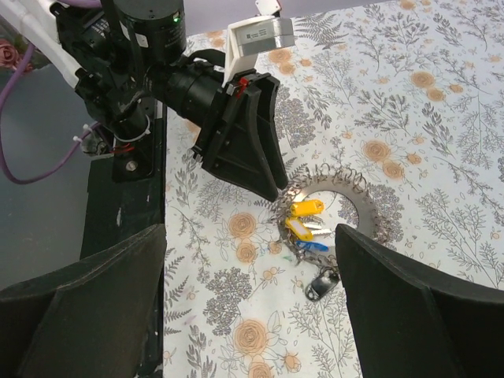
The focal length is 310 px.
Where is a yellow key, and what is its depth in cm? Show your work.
Pixel: (313, 206)
Endpoints: (290, 211), (323, 205)
Size in the image = sqrt((323 - 290)**2 + (211 - 205)**2) = 34 px
Physical size ~ 4.8 cm
Depth = focal length * physical size / size in the image = 310 * 4.8 / 34 = 43.8 cm
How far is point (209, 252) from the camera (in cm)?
42.9
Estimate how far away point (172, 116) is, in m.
0.561
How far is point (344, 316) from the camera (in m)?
0.371
